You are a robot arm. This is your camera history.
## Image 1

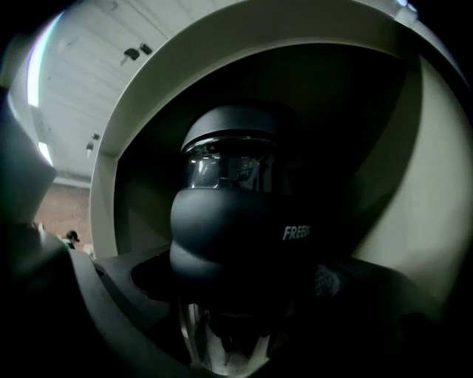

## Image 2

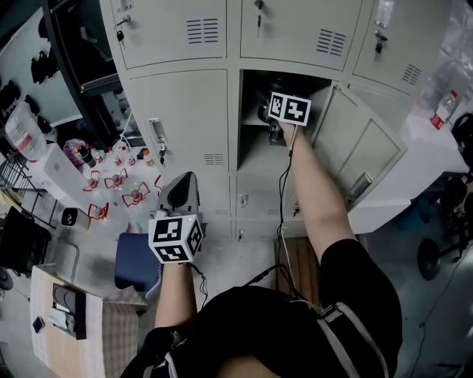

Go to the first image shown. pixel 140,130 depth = 66 millimeters
